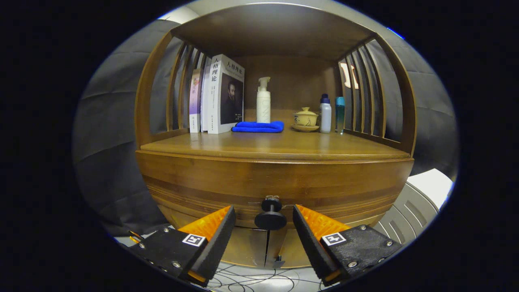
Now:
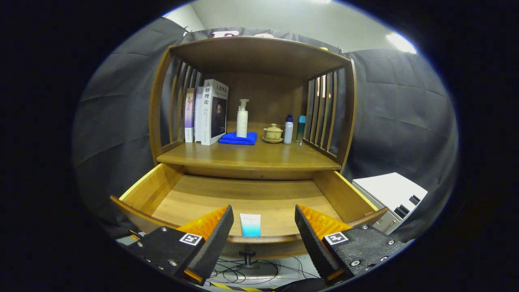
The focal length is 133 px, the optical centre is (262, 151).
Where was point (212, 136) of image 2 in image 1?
[223, 122]
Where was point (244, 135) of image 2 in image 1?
[266, 121]
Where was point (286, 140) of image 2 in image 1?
[324, 127]
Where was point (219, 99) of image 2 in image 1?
[231, 78]
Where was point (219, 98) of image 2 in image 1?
[231, 77]
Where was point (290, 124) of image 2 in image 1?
[327, 106]
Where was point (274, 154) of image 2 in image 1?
[313, 142]
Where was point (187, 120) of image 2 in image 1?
[192, 105]
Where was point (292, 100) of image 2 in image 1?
[324, 82]
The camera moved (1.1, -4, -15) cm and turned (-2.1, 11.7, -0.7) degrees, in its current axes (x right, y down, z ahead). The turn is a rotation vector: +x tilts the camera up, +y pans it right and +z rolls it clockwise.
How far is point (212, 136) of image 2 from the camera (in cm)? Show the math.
In image 1: (223, 122)
Lens distortion: too large to triangulate
Depth by eye ≈ 46.4 cm
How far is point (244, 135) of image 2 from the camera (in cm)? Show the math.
In image 1: (266, 121)
Lens distortion: small
With the camera's turn undone = (266, 121) rotated by (2.1, -11.7, 0.7) degrees = (239, 115)
Disparity in y = 115 - 135 = -20 px
Pixels from centre = 115 - 151 = -36 px
Depth = (focal length * move down - pixels from centre * move ahead) / disparity = (133 * (-4) - (-36) * (-15)) / (-20) = (-532 - 540) / (-20) = -1072 / (-20) = 53.6 cm
